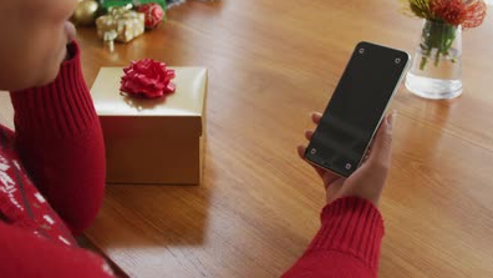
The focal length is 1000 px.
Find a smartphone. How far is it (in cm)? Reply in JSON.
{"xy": [356, 107], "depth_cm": 121.3}
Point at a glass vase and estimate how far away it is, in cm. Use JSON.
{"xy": [436, 62], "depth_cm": 140.7}
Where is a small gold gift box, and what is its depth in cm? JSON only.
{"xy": [153, 130], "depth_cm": 120.8}
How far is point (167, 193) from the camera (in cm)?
122.6
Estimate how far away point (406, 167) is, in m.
1.26
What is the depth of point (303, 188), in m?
1.23
